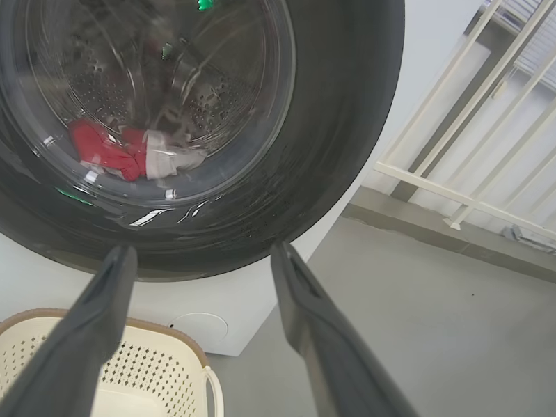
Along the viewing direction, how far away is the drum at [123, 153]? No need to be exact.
Roughly 0.43m
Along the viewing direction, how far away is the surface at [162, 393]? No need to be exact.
Roughly 0.51m
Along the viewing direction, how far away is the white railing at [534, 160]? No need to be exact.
Roughly 1.89m
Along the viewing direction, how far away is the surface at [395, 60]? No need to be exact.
Roughly 0.34m
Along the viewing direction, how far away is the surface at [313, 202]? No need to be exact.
Roughly 0.41m
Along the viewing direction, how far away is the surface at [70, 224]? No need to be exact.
Roughly 0.36m
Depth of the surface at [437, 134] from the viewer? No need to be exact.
Roughly 1.79m
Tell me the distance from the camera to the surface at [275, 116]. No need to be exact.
Roughly 0.40m
